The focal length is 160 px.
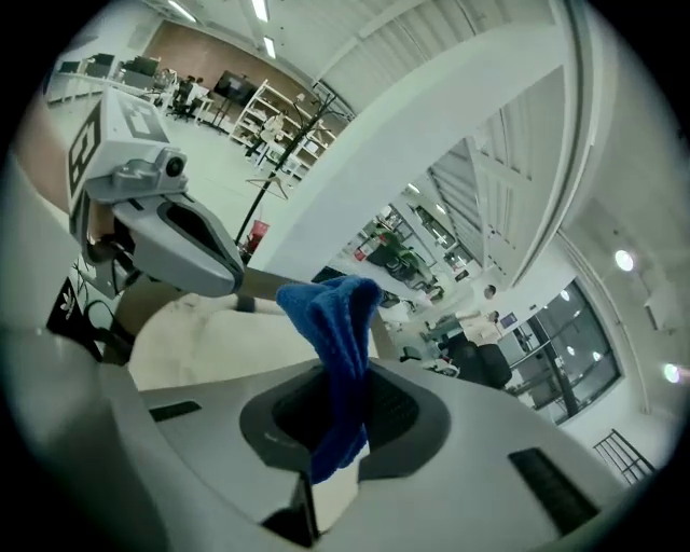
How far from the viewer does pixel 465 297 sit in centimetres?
433.8

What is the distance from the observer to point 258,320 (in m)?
0.185

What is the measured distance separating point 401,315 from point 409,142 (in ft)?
6.848

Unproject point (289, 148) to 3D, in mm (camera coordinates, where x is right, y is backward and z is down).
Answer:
(-467, -1018, -1000)

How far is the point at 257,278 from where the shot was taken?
385 millimetres

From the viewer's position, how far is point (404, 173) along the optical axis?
439mm

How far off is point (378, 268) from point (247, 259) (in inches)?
41.20

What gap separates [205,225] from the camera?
4.01 inches

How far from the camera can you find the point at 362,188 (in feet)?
1.467

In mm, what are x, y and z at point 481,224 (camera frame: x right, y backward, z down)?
(975, -979, -391)

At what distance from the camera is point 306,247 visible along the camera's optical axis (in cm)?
56.2

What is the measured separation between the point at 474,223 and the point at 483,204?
0.396 metres

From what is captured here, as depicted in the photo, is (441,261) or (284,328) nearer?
(284,328)

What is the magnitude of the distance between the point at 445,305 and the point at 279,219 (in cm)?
531.4

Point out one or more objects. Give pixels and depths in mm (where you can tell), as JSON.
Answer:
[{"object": "backpack", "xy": [210, 346]}, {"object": "cloth", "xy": [340, 335], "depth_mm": 88}]

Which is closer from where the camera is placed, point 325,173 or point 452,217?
point 325,173

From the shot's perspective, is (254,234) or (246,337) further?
(254,234)

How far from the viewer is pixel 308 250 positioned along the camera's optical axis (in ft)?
1.896
